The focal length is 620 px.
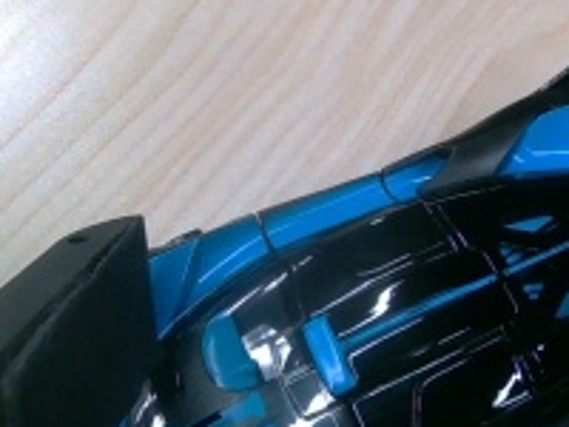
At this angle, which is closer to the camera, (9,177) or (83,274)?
(83,274)

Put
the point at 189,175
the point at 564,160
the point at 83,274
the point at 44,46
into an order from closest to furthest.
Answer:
the point at 83,274 → the point at 564,160 → the point at 189,175 → the point at 44,46

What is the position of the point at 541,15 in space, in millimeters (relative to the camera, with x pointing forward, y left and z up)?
(166, -72, 55)

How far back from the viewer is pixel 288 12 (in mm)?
169

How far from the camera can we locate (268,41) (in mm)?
165

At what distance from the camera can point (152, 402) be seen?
0.092 metres

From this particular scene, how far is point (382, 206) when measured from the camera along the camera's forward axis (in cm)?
11.0

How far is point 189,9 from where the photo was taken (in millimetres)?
171

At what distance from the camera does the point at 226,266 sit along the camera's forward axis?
0.354 ft

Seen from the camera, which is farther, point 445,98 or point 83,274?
point 445,98

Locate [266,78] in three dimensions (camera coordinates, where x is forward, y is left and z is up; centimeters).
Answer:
(15.9, 0.4, 3.4)

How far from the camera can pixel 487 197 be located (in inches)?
4.10

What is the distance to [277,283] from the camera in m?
0.102

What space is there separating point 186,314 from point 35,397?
0.130 ft

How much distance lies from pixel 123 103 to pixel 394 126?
0.219 ft

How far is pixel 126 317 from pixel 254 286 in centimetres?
2.5

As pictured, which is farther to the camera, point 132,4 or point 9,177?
point 132,4

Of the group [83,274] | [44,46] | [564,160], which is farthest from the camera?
[44,46]

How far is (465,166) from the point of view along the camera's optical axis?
11.1 centimetres

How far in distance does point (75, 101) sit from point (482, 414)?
4.76 inches

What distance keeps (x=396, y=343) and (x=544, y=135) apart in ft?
0.173

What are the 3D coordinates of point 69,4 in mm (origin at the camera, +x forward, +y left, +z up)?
(174, 58, 57)

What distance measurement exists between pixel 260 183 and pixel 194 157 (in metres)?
0.017
